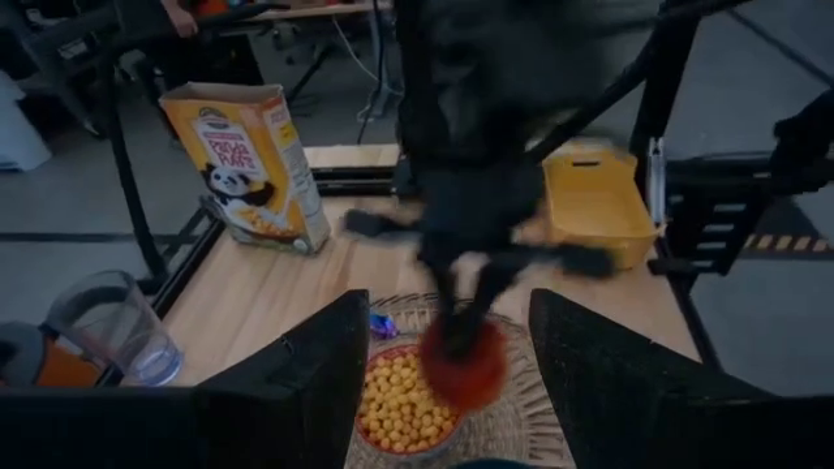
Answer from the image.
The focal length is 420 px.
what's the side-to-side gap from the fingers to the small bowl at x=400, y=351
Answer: Looks like 3.3 centimetres to the left.
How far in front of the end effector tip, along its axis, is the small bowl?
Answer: Looks like 30.4 centimetres.
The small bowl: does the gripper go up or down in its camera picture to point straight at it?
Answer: Needs to go down.
